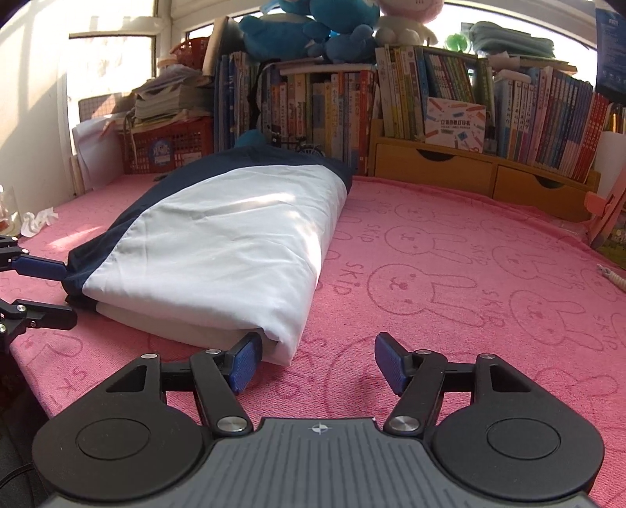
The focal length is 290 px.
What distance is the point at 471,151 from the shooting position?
0.47 m

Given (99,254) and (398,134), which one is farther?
(398,134)

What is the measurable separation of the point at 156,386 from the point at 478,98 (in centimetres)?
67.3

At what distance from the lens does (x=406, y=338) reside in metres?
0.19

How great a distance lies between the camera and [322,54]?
0.51m

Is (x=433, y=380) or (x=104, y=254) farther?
(x=104, y=254)

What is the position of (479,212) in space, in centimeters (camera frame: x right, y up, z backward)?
(26.8, 9.5, -43.2)

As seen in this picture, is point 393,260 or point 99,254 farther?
point 393,260

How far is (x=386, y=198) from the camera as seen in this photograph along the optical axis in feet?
1.54

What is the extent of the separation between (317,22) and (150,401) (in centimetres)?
69.6

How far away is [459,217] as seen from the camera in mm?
408

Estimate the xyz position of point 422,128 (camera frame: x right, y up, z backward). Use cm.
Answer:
(21.5, 29.7, -53.8)

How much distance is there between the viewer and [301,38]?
0.49 m

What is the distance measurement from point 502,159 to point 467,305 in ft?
1.30

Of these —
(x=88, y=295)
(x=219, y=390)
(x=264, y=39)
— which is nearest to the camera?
(x=219, y=390)

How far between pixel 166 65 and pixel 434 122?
651 mm

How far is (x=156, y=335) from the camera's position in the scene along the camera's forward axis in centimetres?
18.3

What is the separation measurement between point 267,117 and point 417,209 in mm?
399

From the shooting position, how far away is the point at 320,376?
166 mm

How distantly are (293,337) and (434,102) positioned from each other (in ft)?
1.69

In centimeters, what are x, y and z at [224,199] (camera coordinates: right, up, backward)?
(-8.9, 6.6, -25.9)

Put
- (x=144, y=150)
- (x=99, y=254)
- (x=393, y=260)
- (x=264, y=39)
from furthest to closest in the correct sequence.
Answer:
(x=144, y=150) > (x=264, y=39) > (x=393, y=260) > (x=99, y=254)

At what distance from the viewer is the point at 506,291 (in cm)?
24.0
